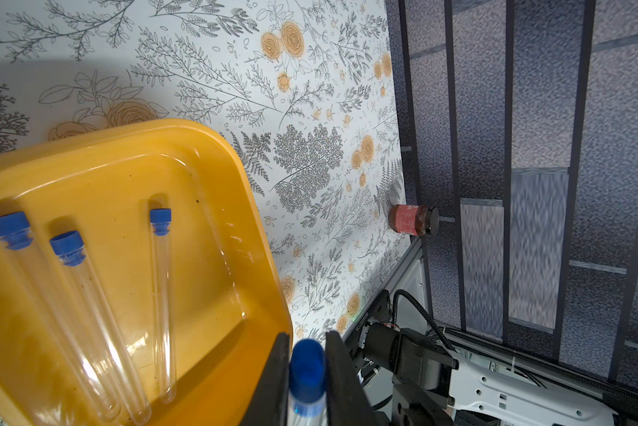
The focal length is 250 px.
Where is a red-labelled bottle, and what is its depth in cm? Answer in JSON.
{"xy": [412, 219], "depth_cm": 49.6}
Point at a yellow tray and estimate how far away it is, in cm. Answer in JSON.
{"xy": [87, 183], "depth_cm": 18.4}
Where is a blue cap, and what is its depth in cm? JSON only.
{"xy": [309, 356], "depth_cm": 8.6}
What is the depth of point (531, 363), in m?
0.592
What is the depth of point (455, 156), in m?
0.555
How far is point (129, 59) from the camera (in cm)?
20.1
